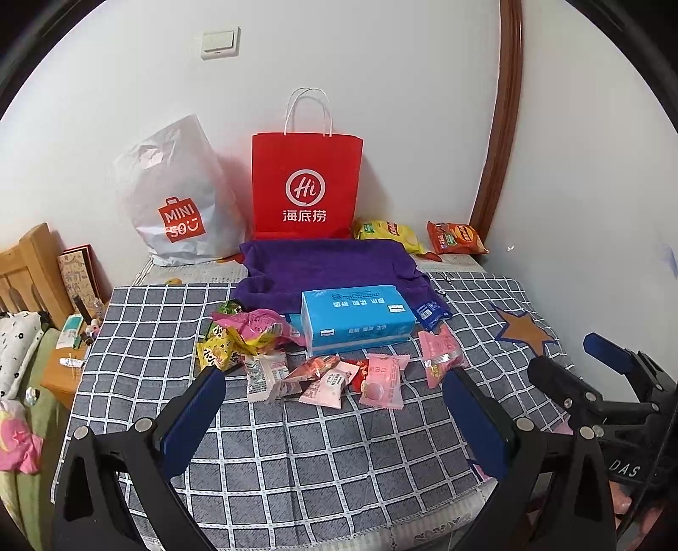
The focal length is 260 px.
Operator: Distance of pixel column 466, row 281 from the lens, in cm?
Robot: 57 cm.
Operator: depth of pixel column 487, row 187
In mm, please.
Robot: 682 mm.
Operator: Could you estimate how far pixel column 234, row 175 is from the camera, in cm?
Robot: 56 cm.
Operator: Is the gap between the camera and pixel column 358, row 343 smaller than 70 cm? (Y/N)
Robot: Y.
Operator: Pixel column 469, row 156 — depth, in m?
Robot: 0.64 m.
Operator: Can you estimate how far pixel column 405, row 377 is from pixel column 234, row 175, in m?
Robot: 0.58 m.
